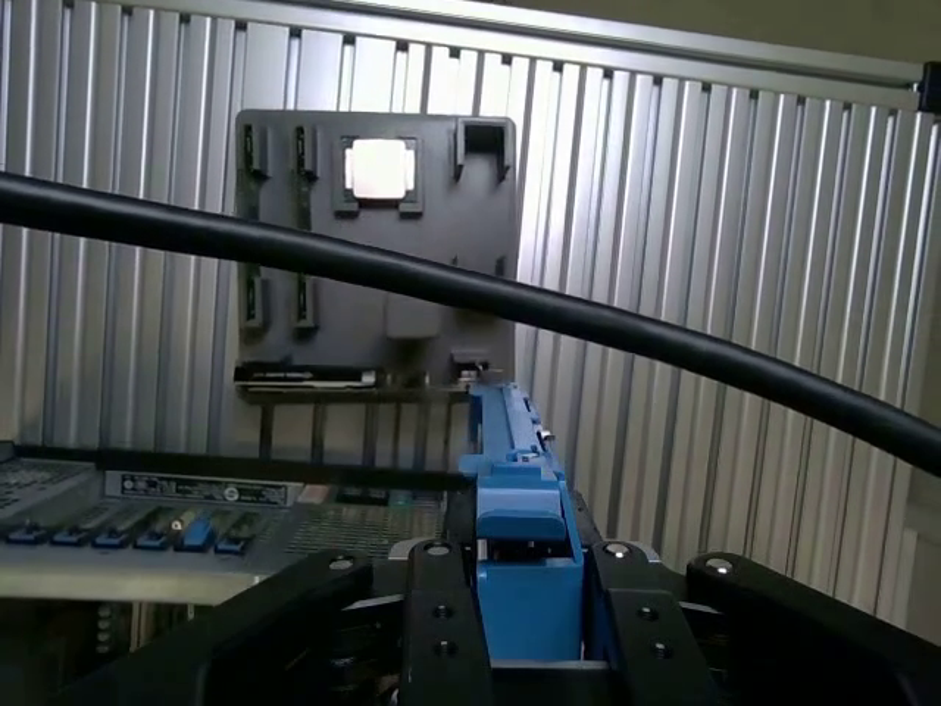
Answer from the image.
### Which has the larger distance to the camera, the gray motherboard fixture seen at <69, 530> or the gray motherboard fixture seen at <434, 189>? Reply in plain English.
Between the gray motherboard fixture seen at <434, 189> and the gray motherboard fixture seen at <69, 530>, the one that lies farther from the camera is the gray motherboard fixture seen at <434, 189>.

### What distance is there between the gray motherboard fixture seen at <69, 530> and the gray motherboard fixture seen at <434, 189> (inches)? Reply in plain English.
The distance from the gray motherboard fixture seen at <69, 530> to the gray motherboard fixture seen at <434, 189> is 12.3 in.

